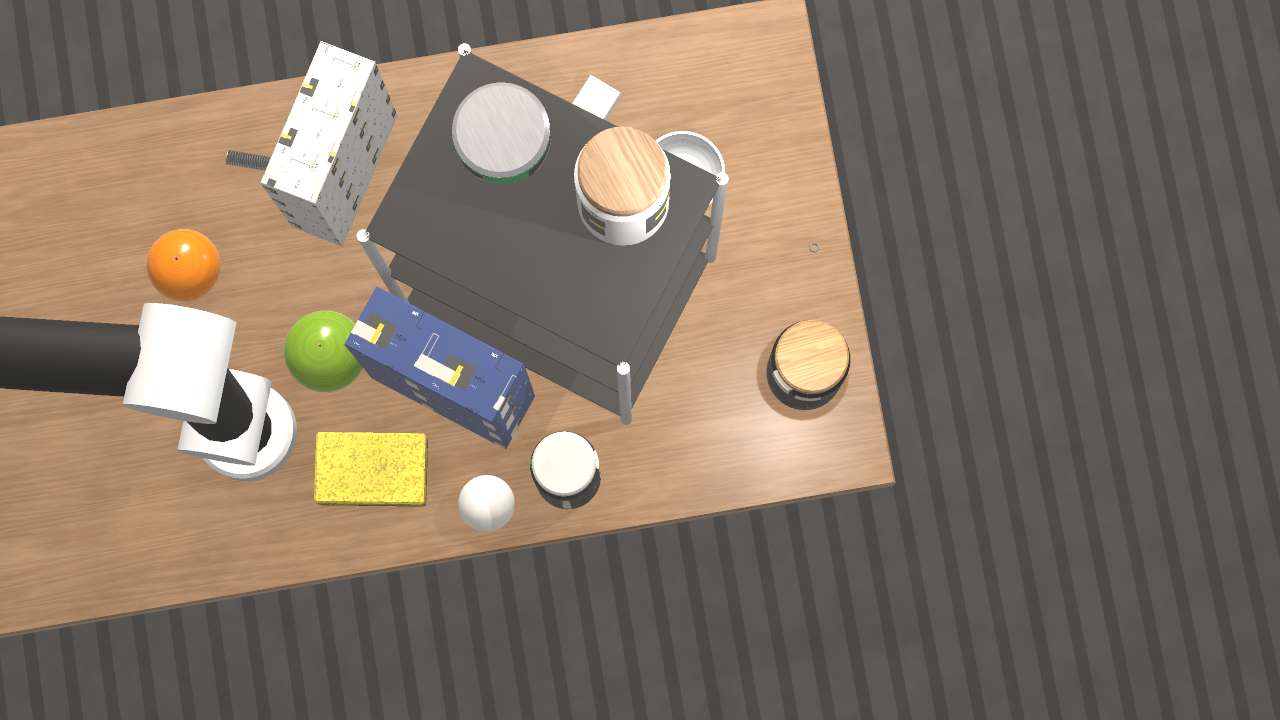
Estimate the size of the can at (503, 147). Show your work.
Real span ~ 8.9 cm
Edges: (491, 84), (511, 183)
Span in the image = sqrt((511 - 491)**2 + (183 - 84)**2) = 101 px
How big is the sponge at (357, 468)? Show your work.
Real span ~ 11.2 cm
Edges: (315, 468), (426, 470)
Span in the image = sqrt((426 - 315)**2 + (470 - 468)**2) = 111 px
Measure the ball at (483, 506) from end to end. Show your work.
Real span ~ 5.6 cm
Edges: (467, 523), (506, 483)
Span in the image = sqrt((506 - 467)**2 + (523 - 483)**2) = 56 px
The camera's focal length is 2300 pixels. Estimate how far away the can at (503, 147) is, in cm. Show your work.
Depth = focal length * real span / span in the image = 2300 * 8.9 / 101 = 202.7 cm
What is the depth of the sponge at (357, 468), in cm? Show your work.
Depth = focal length * real span / span in the image = 2300 * 11.2 / 111 = 232.1 cm
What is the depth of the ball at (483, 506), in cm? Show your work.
Depth = focal length * real span / span in the image = 2300 * 5.6 / 56 = 230.0 cm
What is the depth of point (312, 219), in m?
2.27
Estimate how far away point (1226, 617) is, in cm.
295.7
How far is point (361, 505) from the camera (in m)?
2.33
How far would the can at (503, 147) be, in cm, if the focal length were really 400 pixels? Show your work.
Depth = focal length * real span / span in the image = 400 * 8.9 / 101 = 35.2 cm
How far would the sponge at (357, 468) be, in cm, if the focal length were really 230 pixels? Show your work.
Depth = focal length * real span / span in the image = 230 * 11.2 / 111 = 23.2 cm
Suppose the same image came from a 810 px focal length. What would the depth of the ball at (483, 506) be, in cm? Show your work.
Depth = focal length * real span / span in the image = 810 * 5.6 / 56 = 81.0 cm
